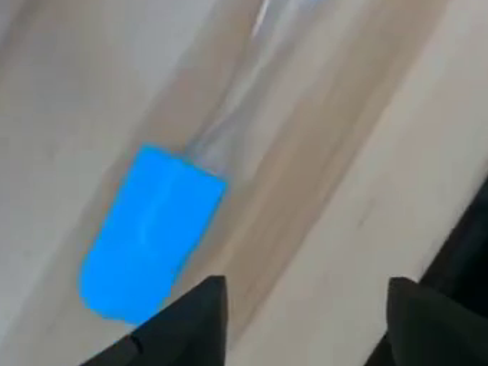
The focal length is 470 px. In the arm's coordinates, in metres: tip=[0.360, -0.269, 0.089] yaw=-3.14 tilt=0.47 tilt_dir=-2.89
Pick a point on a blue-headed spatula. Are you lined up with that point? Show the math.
Blue-headed spatula: at (148, 233)
Going straight down, the gripper lands at: (210, 227)
Gap right in the picture ≈ -0.022 m
Gap up in the picture ≈ 0.000 m
Picture right, in the arm's axes = (cos(yaw), sin(yaw)) = (cos(-3.14), sin(-3.14)) = (-1.000, -0.002)
Picture up, in the arm's axes = (-sin(yaw), cos(yaw)) = (0.002, -1.000)
Move = gap right × picture right + gap up × picture up = -0.022 × (-1.000, -0.002) + 0.000 × (0.002, -1.000) = (0.022, 0.000) m
Target = tip + move = (0.360, -0.269) + (0.022, 0.000) = (0.382, -0.269) m
Length of the move = √(0.022² + 0.000²) = 0.022 m
Lined up (within 0.02 m)? 0.022 ≥ 0.02, so no
